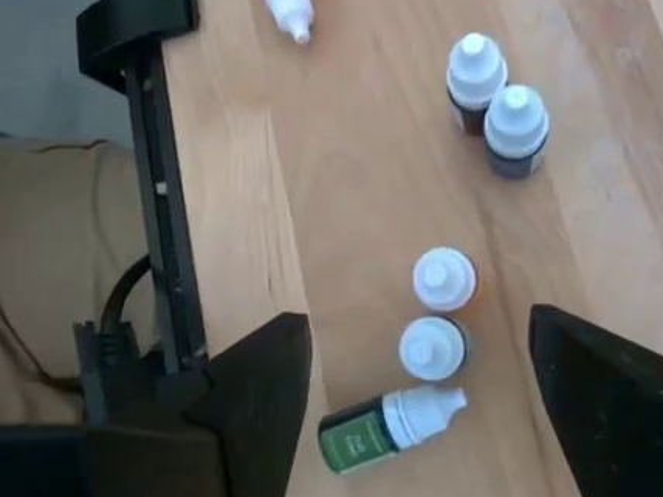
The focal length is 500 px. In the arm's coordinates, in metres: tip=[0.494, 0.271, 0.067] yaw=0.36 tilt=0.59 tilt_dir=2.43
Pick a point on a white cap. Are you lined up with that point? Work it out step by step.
White cap: at (442, 271)
Where the gripper would land: (446, 321)
Error right in the image ≈ 0.000 m
Error up in the image ≈ 0.014 m
Image right, in the arm's axes = (cos(yaw), sin(yaw)) = (cos(0.36), sin(0.36)) = (0.936, 0.352)
Image up, in the arm's axes = (-sin(yaw), cos(yaw)) = (-0.352, 0.936)
Move = error right · image right + error up · image up = 0.000 · (0.936, 0.352) + 0.014 · (-0.352, 0.936) = (-0.005, 0.013) m
Goal = tip + move = (0.494, 0.271) + (-0.005, 0.013) = (0.489, 0.284) m
Length of the move = √((-0.005)² + 0.013²) = 0.014 m
Lined up (within 0.02 m)? 0.014 < 0.02, so yes
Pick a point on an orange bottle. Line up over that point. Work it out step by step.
Orange bottle: at (287, 8)
Where the gripper would land: (446, 321)
Error right in the image ≈ -0.059 m
Error up in the image ≈ 0.115 m
Image right, in the arm's axes = (cos(yaw), sin(yaw)) = (cos(0.36), sin(0.36)) = (0.936, 0.352)
Image up, in the arm's axes = (-sin(yaw), cos(yaw)) = (-0.352, 0.936)
Move = error right · image right + error up · image up = -0.059 · (0.936, 0.352) + 0.115 · (-0.352, 0.936) = (-0.096, 0.087) m
Goal = tip + move = (0.494, 0.271) + (-0.096, 0.087) = (0.398, 0.358) m
Length of the move = √((-0.096)² + 0.087²) = 0.130 m
Lined up before moving (within 0.02 m)? 0.130 ≥ 0.02, so no
